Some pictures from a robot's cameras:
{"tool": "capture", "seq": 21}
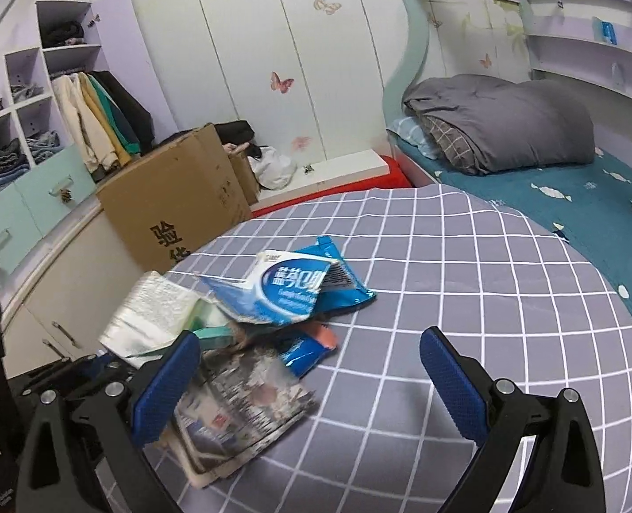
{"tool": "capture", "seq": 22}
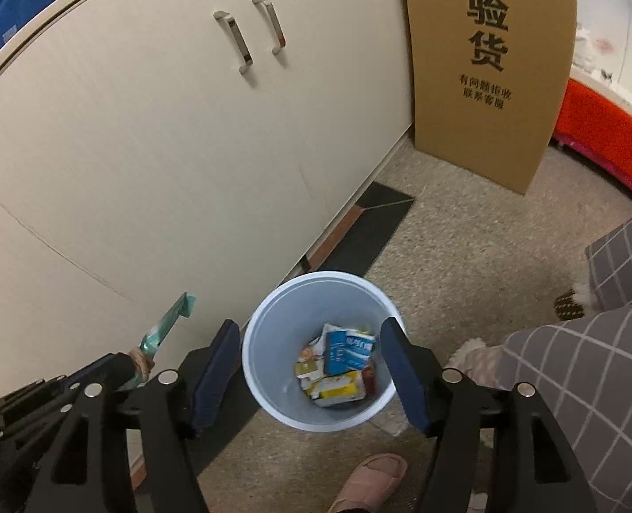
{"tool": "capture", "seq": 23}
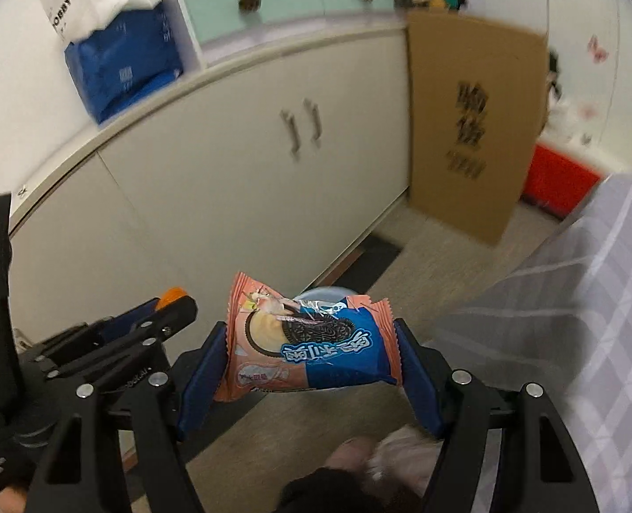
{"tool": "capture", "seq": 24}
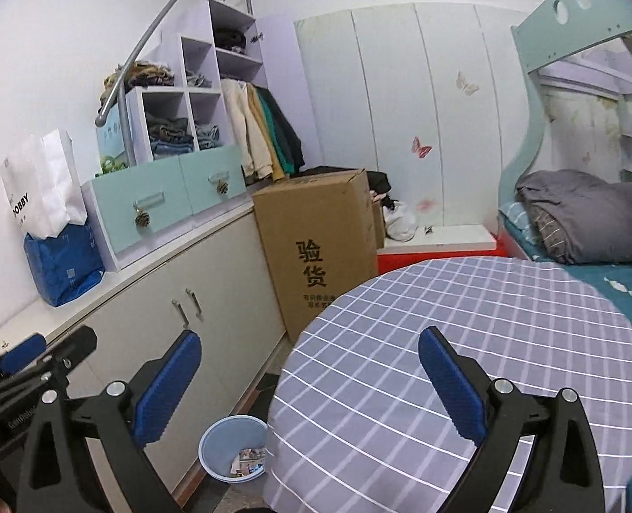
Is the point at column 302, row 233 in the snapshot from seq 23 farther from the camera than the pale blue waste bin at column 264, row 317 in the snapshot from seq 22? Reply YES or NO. YES.
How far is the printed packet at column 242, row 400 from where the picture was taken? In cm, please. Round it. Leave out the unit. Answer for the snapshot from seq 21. 15
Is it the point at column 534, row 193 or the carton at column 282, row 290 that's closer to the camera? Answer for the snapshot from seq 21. carton at column 282, row 290
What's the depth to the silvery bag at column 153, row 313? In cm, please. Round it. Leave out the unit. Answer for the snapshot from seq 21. 16
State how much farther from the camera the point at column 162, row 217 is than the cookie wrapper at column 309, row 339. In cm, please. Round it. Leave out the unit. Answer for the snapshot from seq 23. 32
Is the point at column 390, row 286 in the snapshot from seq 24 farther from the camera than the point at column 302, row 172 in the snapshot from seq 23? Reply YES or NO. NO.
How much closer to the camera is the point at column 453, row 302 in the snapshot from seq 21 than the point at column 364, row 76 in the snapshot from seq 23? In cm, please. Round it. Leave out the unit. 42
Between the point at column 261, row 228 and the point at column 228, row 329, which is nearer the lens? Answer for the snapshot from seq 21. point at column 228, row 329
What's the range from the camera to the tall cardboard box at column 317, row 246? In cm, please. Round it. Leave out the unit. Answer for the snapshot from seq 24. 113
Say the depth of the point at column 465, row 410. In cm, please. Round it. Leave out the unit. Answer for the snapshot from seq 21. 7
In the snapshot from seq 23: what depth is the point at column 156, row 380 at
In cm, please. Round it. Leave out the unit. 7
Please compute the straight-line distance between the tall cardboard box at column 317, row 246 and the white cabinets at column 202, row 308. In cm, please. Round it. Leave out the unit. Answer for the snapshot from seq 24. 52
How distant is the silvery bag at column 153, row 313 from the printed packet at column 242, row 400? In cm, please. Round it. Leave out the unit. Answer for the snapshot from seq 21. 8
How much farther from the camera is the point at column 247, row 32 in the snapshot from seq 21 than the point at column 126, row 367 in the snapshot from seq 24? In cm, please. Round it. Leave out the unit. 44
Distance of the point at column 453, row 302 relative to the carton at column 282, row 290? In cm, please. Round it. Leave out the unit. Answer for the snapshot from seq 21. 13
